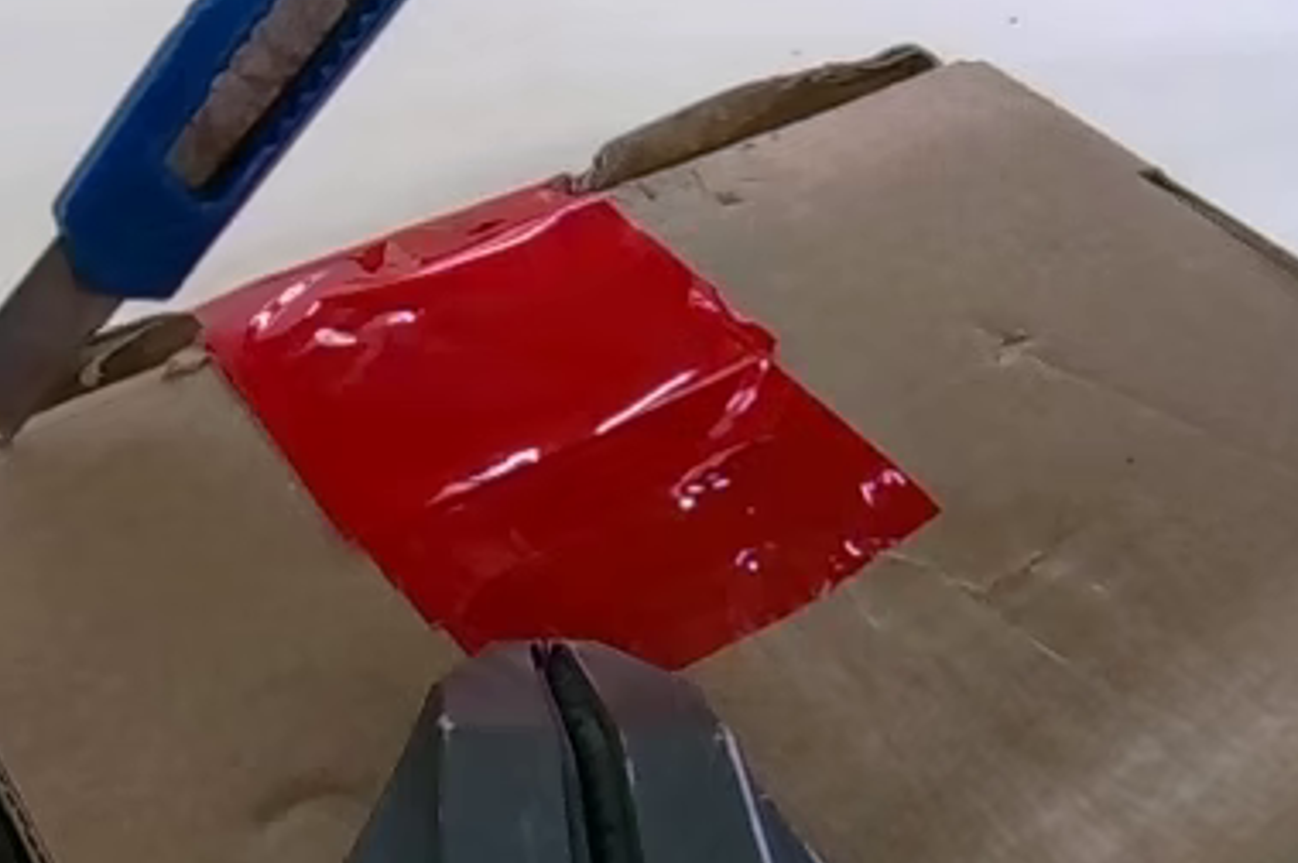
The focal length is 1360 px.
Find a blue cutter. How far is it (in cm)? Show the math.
Location: (258, 63)
Edge pixels: (181, 21), (307, 122)
Size in pixels = sqrt((307 - 181)^2 + (122 - 21)^2) = 161 px
Physical size: about 1.3 cm
Depth = focal length * physical size / size in pixels = 1360 * 1.3 / 161 = 11.0 cm
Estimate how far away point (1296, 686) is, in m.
0.110
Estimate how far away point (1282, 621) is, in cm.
11.4
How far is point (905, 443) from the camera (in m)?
0.128
